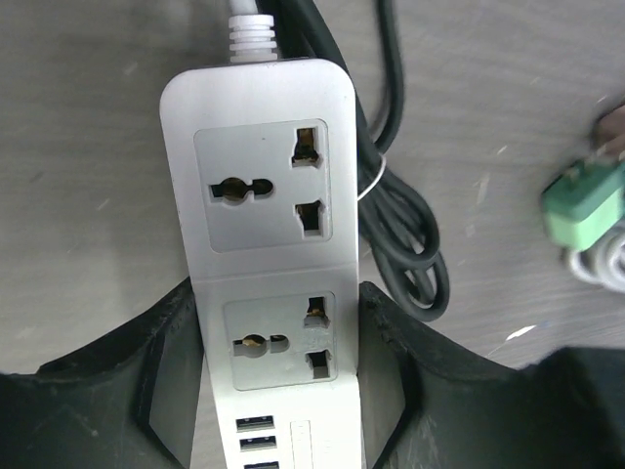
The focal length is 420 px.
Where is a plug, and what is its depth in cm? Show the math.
Position in the image: (582, 197)
Endpoints: (559, 177), (607, 229)
Apparent size = sqrt((607 - 559)**2 + (229 - 177)**2) = 71 px
Real size ~ 4.8 cm
Depth = focal length * real size / apparent size = 420 * 4.8 / 71 = 28.4 cm
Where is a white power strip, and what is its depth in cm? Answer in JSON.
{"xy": [258, 117], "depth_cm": 10.0}
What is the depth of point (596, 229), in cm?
27.3
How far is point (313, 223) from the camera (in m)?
0.112
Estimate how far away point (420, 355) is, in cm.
8.0
